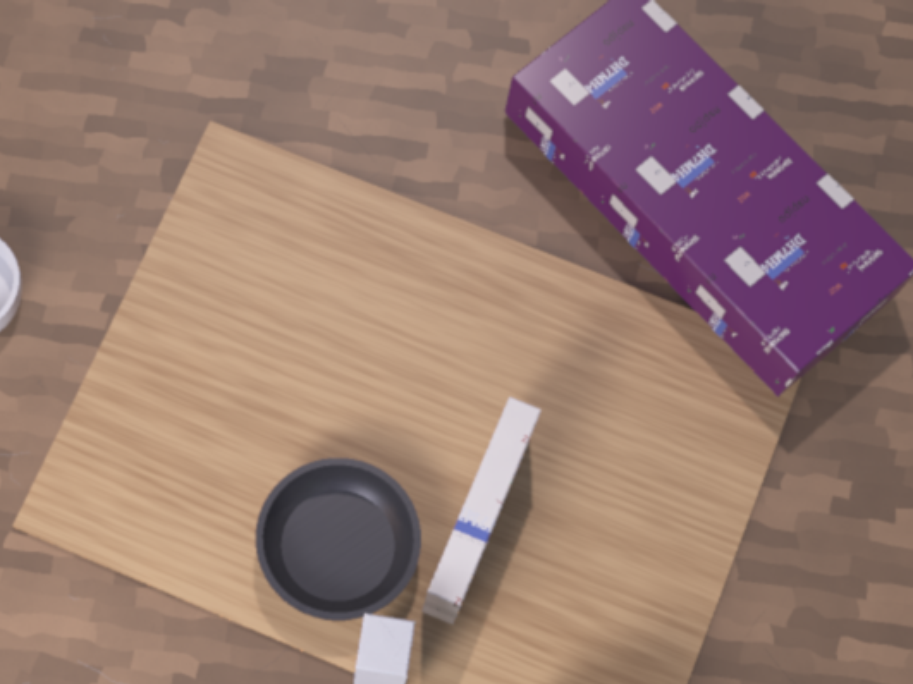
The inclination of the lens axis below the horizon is 71 deg.
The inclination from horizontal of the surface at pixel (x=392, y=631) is 0 deg.
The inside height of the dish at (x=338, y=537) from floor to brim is 1.7 cm.
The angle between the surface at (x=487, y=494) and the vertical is 90 deg.
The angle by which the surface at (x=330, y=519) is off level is 0 deg.
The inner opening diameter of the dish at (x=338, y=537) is 7.9 cm.
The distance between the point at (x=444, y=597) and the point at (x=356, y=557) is 7.4 cm.
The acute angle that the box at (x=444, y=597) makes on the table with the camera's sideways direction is 68 deg.
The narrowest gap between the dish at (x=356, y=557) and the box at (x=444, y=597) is 1.1 cm.
